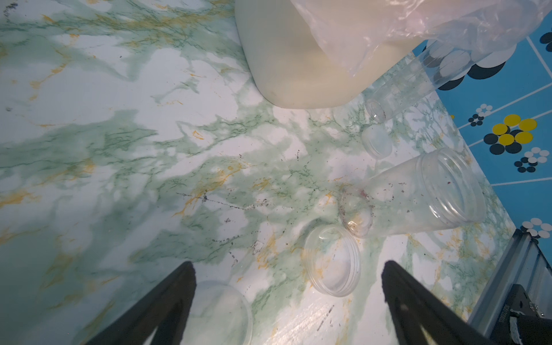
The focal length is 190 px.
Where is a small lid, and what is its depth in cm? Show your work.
Pixel: (376, 140)
Endpoints: (369, 126), (384, 157)
Apparent size = sqrt((384 - 369)^2 + (157 - 126)^2) = 34 px
Actual size: about 5.4 cm
Depth = focal length * actual size / apparent size = 190 * 5.4 / 34 = 30.2 cm
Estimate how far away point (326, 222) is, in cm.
23.5
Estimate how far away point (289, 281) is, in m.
0.189
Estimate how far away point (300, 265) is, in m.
0.200
